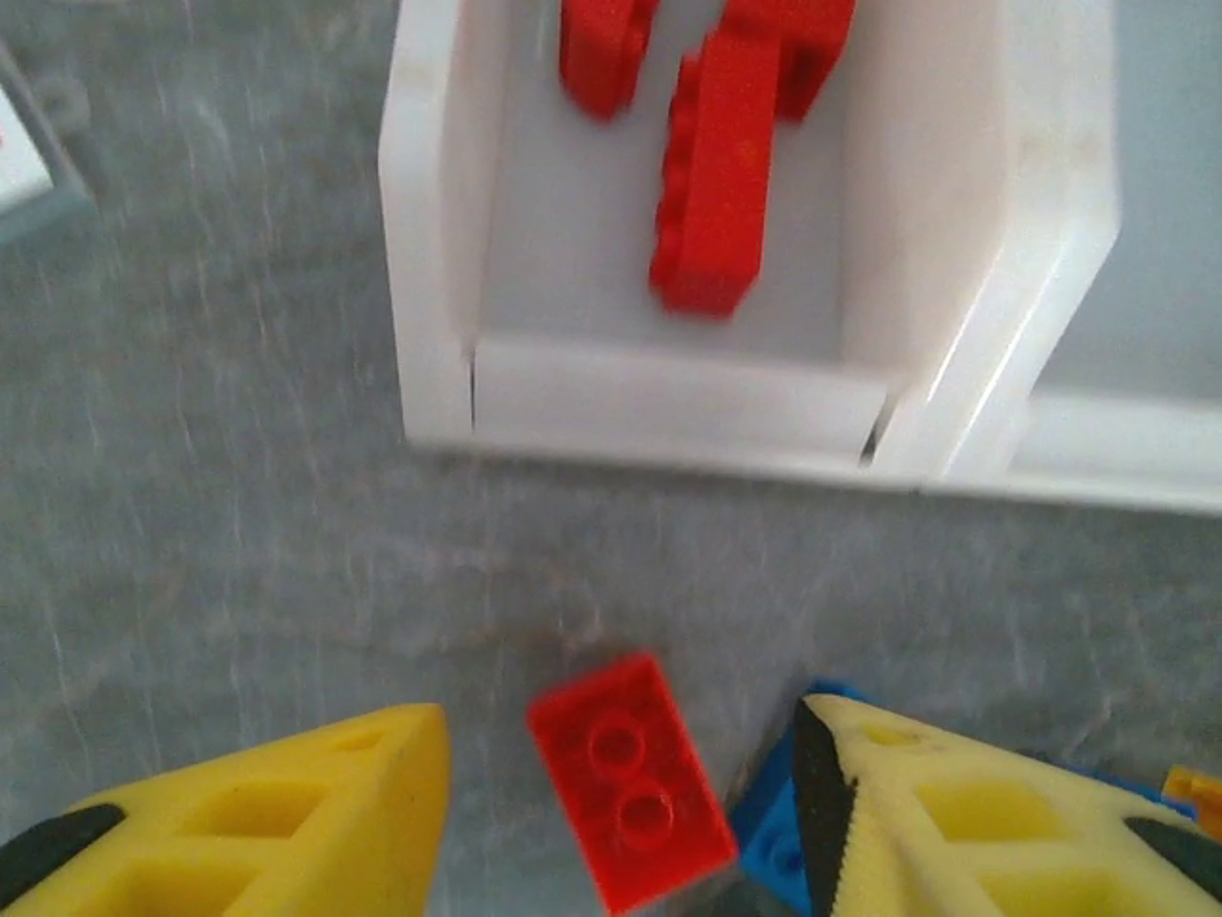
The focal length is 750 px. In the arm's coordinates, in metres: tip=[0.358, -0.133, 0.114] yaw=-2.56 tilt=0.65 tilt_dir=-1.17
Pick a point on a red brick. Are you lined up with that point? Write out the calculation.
Red brick: at (631, 780)
Going straight down, the gripper lands at: (564, 669)
Error right in the image ≈ 0.013 m
Error up in the image ≈ -0.023 m
Image right, in the arm's axes = (cos(yaw), sin(yaw)) = (cos(-2.56), sin(-2.56)) = (-0.836, -0.549)
Image up, in the arm's axes = (-sin(yaw), cos(yaw)) = (0.549, -0.836)
Move = error right · image right + error up · image up = 0.013 · (-0.836, -0.549) + (-0.023) · (0.549, -0.836) = (-0.023, 0.012) m
New position = tip + move = (0.358, -0.133) + (-0.023, 0.012) = (0.335, -0.121) m
Length of the move = √((-0.023)² + 0.012²) = 0.026 m
Lined up (within 0.02 m)? 0.026 ≥ 0.02, so no
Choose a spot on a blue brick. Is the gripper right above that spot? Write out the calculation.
Blue brick: at (768, 826)
Going straight down, the gripper lands at: (564, 669)
Error right in the image ≈ 0.045 m
Error up in the image ≈ -0.035 m
Image right, in the arm's axes = (cos(yaw), sin(yaw)) = (cos(-2.56), sin(-2.56)) = (-0.836, -0.549)
Image up, in the arm's axes = (-sin(yaw), cos(yaw)) = (0.549, -0.836)
Move = error right · image right + error up · image up = 0.045 · (-0.836, -0.549) + (-0.035) · (0.549, -0.836) = (-0.057, 0.005) m
New position = tip + move = (0.358, -0.133) + (-0.057, 0.005) = (0.301, -0.128) m
Length of the move = √((-0.057)² + 0.005²) = 0.057 m
Lined up (within 0.02 m)? 0.057 ≥ 0.02, so no
